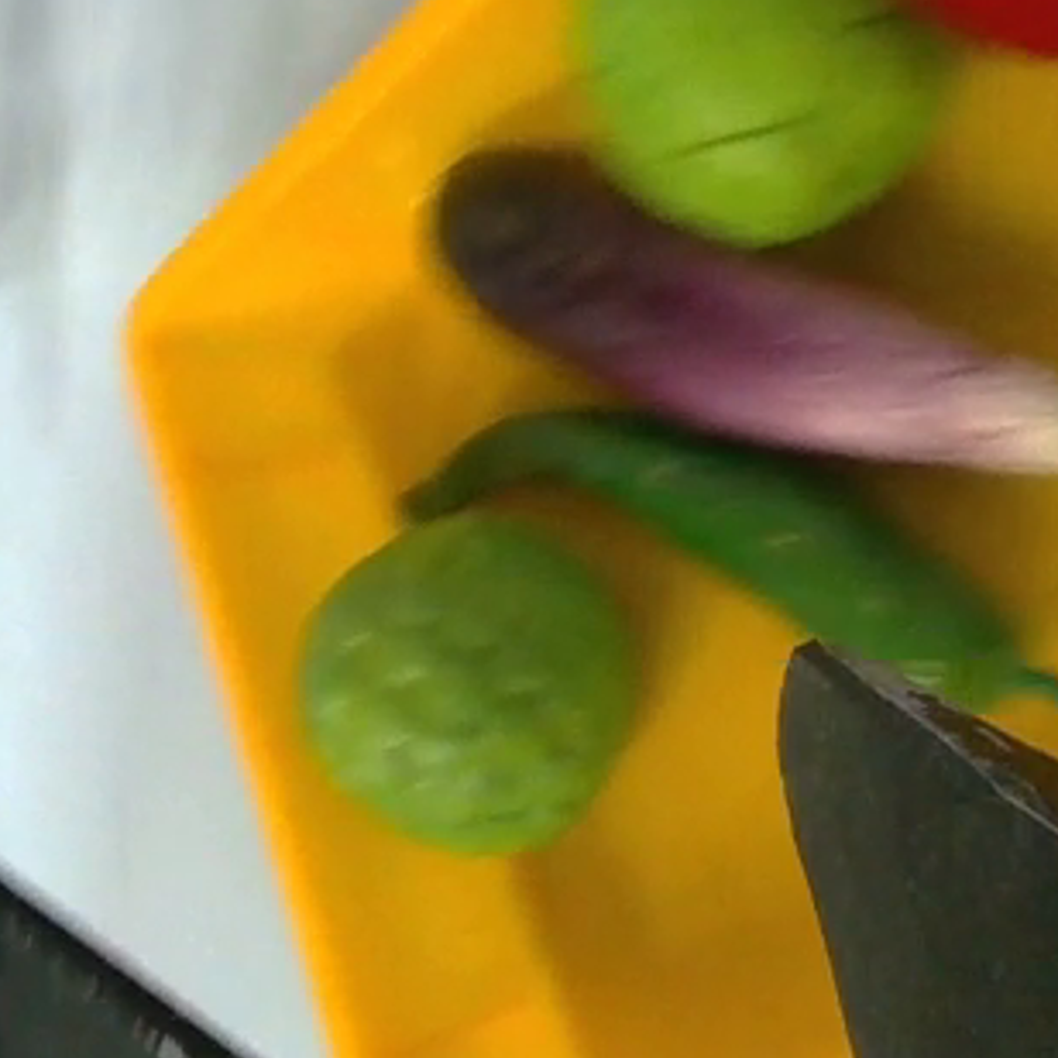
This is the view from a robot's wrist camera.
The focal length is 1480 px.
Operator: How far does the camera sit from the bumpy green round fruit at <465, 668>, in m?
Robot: about 0.304 metres
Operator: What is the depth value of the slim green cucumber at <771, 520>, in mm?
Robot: about 288 millimetres
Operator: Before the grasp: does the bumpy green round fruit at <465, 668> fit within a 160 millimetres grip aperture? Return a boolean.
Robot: true
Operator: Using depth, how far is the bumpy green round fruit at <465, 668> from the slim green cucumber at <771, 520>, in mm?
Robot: about 68 millimetres
